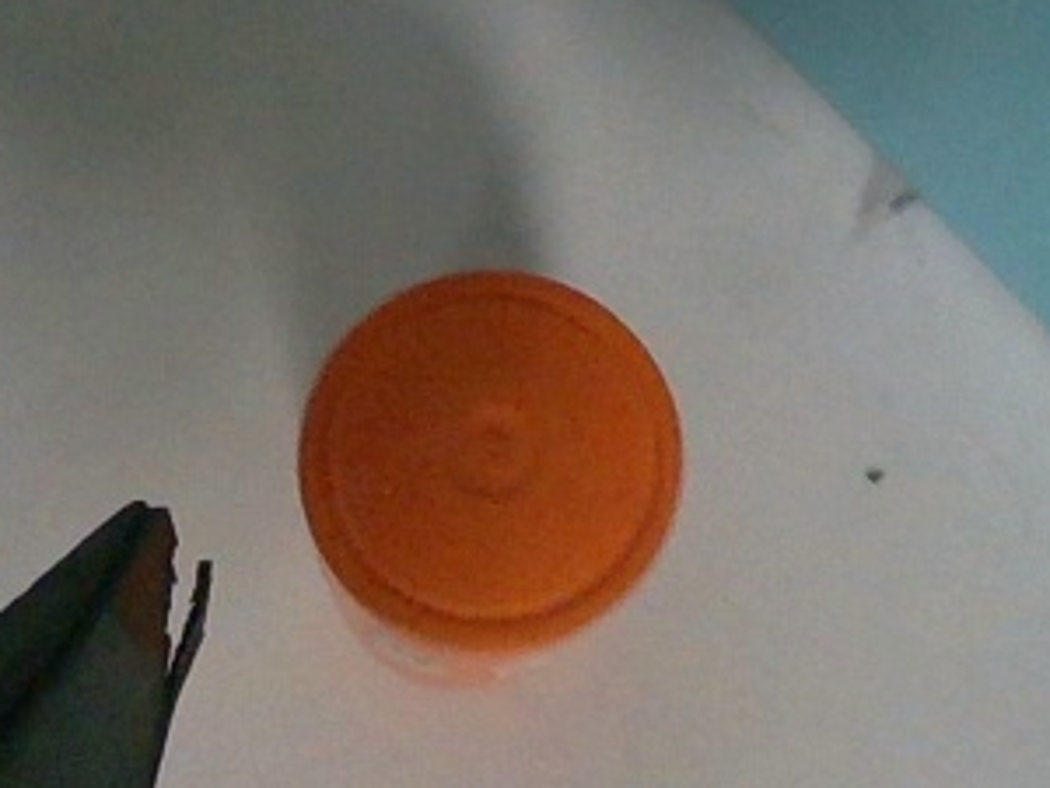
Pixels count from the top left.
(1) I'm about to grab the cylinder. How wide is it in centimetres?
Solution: 4.4
